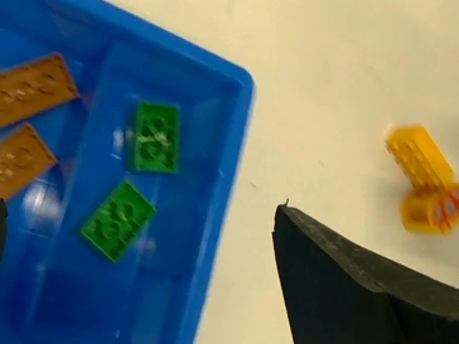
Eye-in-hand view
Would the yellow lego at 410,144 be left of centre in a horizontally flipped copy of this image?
Yes
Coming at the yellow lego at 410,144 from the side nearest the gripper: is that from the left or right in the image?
Left
